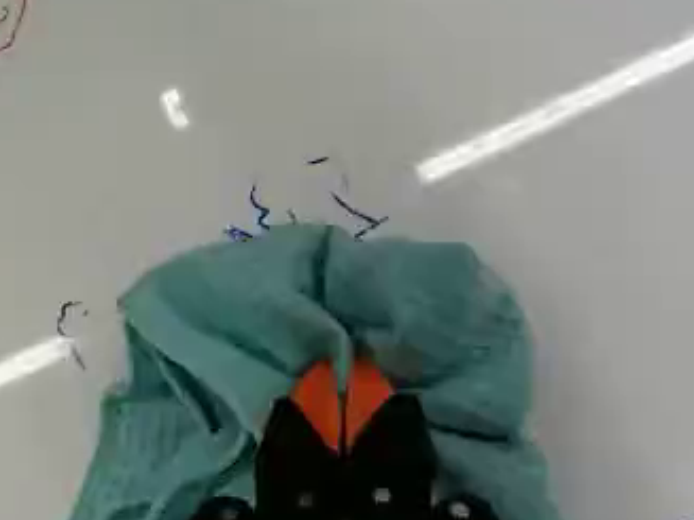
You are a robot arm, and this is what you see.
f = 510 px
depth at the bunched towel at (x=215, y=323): 19 cm.
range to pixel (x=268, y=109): 27 cm.
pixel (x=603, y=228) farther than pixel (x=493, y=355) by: 4 cm.
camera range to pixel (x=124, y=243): 25 cm.
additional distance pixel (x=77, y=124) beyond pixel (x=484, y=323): 9 cm.
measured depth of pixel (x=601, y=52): 26 cm.
